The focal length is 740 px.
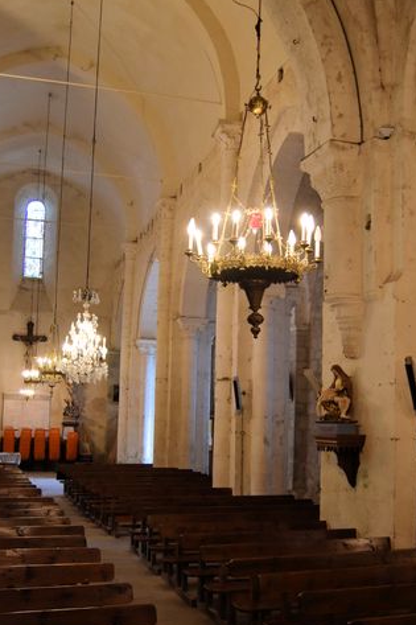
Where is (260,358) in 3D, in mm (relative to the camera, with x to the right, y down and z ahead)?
(883, 774, 12307)

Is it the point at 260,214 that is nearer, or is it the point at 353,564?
the point at 353,564

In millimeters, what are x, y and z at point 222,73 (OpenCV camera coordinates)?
(264, -4239, 13338)

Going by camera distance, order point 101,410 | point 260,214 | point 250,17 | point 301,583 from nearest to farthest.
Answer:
1. point 301,583
2. point 260,214
3. point 250,17
4. point 101,410

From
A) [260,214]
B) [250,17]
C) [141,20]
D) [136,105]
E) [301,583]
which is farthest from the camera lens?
[136,105]

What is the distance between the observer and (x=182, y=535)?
715cm

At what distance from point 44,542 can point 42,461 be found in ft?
65.8

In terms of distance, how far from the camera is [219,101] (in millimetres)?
14482

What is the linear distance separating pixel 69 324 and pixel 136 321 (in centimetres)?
593

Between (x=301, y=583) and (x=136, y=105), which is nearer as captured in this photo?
(x=301, y=583)

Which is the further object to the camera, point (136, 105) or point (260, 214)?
point (136, 105)

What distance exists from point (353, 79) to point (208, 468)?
12909 mm

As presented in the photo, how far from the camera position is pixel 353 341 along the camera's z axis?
812 centimetres

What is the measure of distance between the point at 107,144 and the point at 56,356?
7.21 meters

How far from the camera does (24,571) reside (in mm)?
4696

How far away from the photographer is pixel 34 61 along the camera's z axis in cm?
1796

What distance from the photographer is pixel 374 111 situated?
27.0 feet

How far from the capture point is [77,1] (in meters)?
15.8

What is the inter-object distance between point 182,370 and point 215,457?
439 cm

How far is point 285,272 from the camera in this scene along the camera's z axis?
710 centimetres

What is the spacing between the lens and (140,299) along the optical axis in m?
22.0

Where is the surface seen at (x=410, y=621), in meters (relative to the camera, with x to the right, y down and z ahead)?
(1.05, 1.61, 3.77)

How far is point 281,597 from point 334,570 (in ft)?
1.84
